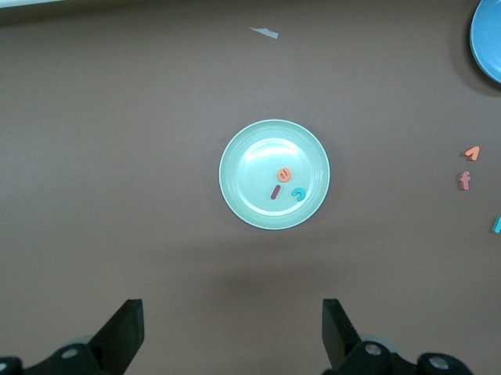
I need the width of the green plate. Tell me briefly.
About 7.7 inches, judging by the image.
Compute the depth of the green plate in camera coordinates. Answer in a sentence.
I'd say 21.9 inches.
